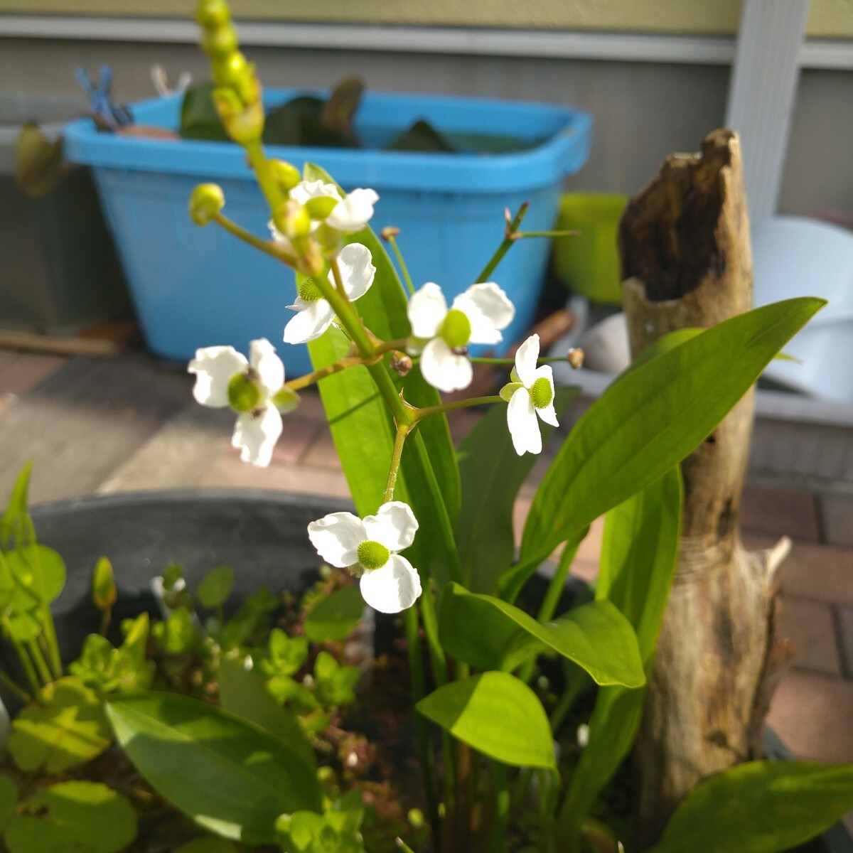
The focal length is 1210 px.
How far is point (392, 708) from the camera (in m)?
0.79
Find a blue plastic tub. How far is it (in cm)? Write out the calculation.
Location: (406, 187)
Edge pixels: (116, 238), (581, 165)
Size in pixels = sqrt((581 - 116)**2 + (238 - 165)**2) = 471 px
Real size ~ 46.8 cm
Depth = focal length * real size / size in pixels = 1210 * 46.8 / 471 = 120.2 cm
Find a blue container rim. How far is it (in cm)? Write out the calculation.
Location: (367, 161)
Edge pixels: (64, 148), (588, 143)
Size in pixels = sqrt((588 - 64)**2 + (148 - 143)**2) = 524 px
Real size ~ 50.2 cm
Depth = focal length * real size / size in pixels = 1210 * 50.2 / 524 = 115.9 cm
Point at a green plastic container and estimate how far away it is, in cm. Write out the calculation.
Location: (590, 246)
Edge pixels: (588, 193), (593, 301)
Size in pixels = sqrt((593 - 588)**2 + (301 - 193)**2) = 108 px
Real size ~ 11.9 cm
Depth = focal length * real size / size in pixels = 1210 * 11.9 / 108 = 133.3 cm
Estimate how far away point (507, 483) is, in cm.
70.9
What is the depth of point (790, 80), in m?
1.27
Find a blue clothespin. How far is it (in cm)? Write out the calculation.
Location: (102, 98)
Edge pixels: (84, 68), (119, 126)
Size in pixels = sqrt((119 - 84)**2 + (126 - 68)**2) = 68 px
Real size ~ 6.9 cm
Depth = focal length * real size / size in pixels = 1210 * 6.9 / 68 = 122.8 cm
